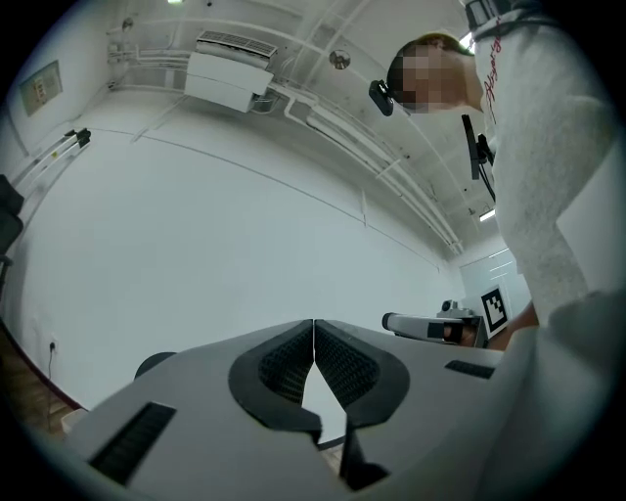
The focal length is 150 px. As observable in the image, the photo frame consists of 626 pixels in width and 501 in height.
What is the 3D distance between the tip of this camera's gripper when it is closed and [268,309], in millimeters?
876

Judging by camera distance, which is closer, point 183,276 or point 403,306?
point 183,276

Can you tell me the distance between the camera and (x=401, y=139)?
213.1 cm

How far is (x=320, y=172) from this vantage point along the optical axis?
5.598 ft

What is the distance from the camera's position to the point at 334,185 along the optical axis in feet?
5.716

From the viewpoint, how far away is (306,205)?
53.91 inches

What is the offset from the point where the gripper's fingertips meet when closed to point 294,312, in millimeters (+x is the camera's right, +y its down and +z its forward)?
(-130, 376, 837)

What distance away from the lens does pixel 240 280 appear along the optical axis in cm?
85.0

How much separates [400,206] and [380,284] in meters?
2.073

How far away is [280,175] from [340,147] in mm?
832

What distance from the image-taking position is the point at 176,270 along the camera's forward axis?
66.9 centimetres

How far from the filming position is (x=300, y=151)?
1.691 m

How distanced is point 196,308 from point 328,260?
100.8cm

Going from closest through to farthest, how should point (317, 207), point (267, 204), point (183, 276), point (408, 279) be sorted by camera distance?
point (183, 276) → point (267, 204) → point (317, 207) → point (408, 279)

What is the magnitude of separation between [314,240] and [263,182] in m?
0.687

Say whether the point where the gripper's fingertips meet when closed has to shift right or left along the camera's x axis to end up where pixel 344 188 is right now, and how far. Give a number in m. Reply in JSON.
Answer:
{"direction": "right", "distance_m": 0.410}

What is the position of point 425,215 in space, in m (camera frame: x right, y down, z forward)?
(2.094, -0.621, 2.322)

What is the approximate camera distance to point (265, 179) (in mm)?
1239

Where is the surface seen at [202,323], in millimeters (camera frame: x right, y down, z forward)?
(-605, 409, 652)

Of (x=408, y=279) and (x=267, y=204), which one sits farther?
(x=408, y=279)

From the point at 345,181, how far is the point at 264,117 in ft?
4.852

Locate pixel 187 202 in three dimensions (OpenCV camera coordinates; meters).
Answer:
(-0.874, -0.328, 0.820)

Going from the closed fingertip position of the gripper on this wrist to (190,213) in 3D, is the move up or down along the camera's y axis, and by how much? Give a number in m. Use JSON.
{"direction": "up", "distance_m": 0.291}

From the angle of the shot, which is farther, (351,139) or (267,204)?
(351,139)

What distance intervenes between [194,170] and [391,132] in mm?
3010

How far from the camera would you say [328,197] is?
62.38 inches

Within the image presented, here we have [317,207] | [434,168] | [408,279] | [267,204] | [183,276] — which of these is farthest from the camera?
[434,168]
